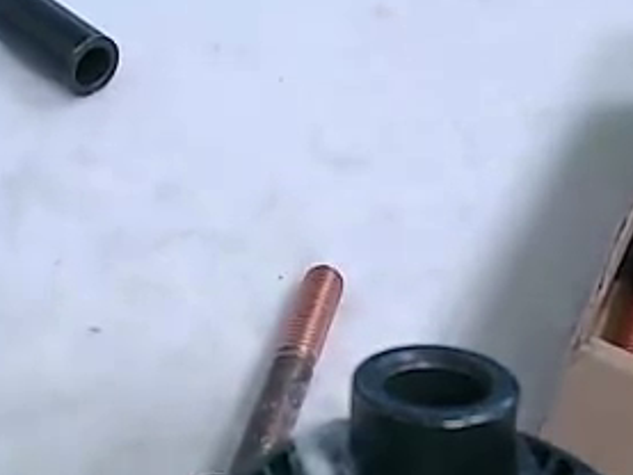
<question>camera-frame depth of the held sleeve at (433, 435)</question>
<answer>11.5 centimetres</answer>
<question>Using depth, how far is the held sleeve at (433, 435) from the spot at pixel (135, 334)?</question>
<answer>13.1 centimetres</answer>
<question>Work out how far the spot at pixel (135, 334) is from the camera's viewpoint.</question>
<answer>23.5 centimetres</answer>
